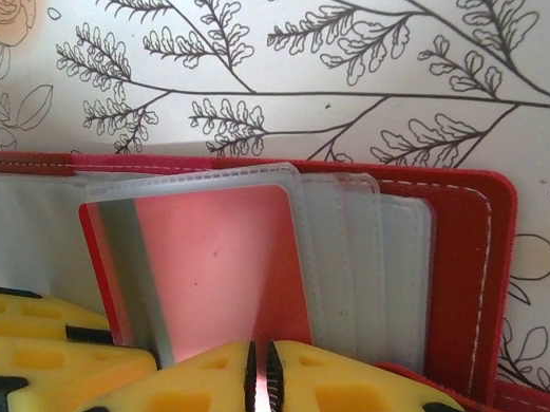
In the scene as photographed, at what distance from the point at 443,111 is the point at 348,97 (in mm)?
17

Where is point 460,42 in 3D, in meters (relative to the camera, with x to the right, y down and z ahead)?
(0.030, -0.027, 0.068)

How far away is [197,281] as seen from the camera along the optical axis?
9.8 cm

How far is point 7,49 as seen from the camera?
11.1cm

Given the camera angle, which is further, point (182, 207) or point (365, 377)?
point (182, 207)

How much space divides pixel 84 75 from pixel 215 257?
0.058 meters

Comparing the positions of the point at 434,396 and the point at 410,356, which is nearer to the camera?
the point at 434,396

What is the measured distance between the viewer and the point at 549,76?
0.210ft

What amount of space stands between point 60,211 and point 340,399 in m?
0.094

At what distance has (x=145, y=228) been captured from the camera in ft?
0.324

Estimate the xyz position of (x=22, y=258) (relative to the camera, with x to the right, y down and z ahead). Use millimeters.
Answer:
(-83, 17, 131)

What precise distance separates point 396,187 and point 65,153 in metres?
0.087

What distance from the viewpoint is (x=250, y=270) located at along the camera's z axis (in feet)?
0.304

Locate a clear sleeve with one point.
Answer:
(193, 180)

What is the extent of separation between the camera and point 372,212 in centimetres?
8.1

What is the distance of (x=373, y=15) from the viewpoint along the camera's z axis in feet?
0.235

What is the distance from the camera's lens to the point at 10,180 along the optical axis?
0.123m
